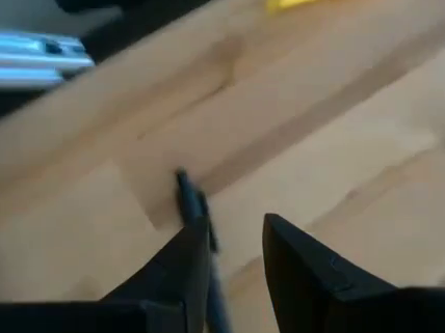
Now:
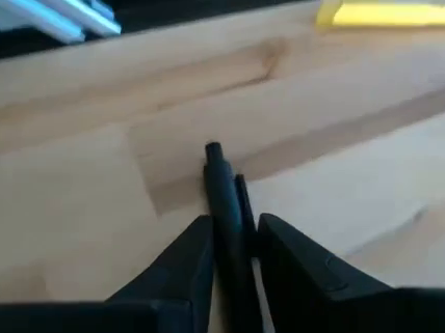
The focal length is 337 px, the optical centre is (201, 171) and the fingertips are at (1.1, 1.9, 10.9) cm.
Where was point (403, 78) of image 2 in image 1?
[350, 142]
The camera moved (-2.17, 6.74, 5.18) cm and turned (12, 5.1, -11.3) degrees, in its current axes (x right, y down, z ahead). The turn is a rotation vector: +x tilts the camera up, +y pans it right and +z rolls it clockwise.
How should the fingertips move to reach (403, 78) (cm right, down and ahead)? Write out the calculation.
Match in image 1: (350, 142)
Lens distortion: small
With the camera's turn undone = (350, 142) rotated by (-12, -5.1, 11.3) degrees = (313, 239)
Parallax in y = 239 − 78 = 161 px
Pixels from centre = 239 − 171 = 68 px
Depth = (focal length × move down − pixels from centre × move ahead) / parallax = (337 × 6.74 − 68 × 5.18) / 161 = (2271.38 − 352.24) / 161 = 1919.14 / 161 = 11.9 cm
Right of the camera = (x − centre x) × depth / focal length = (403 − 201) × 11.9 / 337 = 7.1 cm
Down from the camera = (y − centre y) × depth / focal length = (78 − 171) × 11.9 / 337 = -3.3 cm
From the fingertips = (right, down, depth) − fingertips = (7.1, -3.3, 11.9) − (1.1, 1.9, 10.9) = (6.0, -5.2, 1.0) cm
If I closed now, would that point be between the fingertips? no
